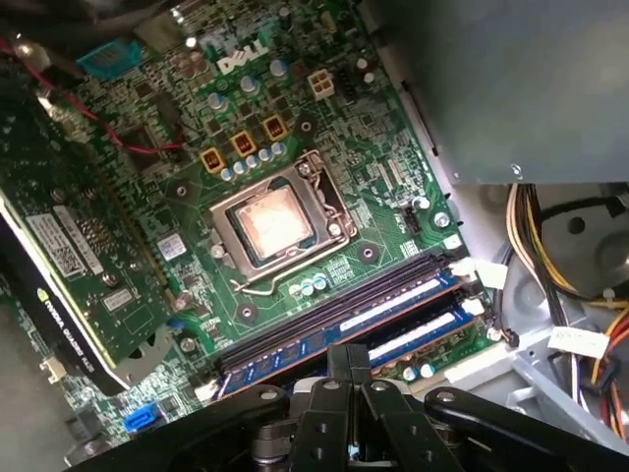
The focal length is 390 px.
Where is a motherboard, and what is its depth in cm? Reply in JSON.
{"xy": [234, 211], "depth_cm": 20.6}
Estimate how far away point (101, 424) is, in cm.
22.6
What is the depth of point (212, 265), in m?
0.214
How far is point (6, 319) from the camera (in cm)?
21.5
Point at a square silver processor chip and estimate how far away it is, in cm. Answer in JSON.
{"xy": [273, 221], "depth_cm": 20.6}
